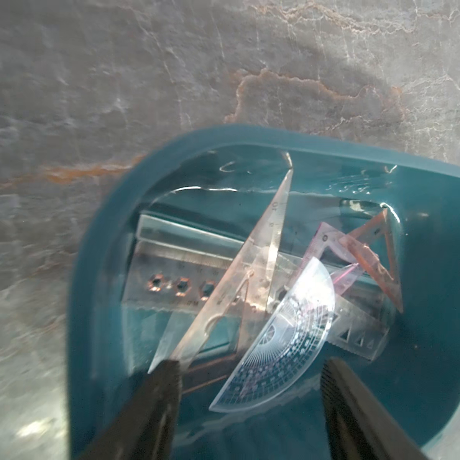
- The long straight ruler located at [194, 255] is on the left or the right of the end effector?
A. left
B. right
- A.
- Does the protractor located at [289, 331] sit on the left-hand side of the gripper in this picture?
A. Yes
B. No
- B.
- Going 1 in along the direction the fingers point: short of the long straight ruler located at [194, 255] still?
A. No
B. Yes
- B.
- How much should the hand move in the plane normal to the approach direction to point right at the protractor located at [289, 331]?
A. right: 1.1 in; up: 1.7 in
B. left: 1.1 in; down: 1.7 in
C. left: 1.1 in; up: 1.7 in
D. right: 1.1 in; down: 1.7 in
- D.
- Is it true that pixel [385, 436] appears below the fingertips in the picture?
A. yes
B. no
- A.
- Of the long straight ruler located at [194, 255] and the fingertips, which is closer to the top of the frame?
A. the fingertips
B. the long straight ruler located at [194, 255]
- B.
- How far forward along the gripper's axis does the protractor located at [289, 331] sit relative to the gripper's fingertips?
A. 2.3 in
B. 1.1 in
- A.
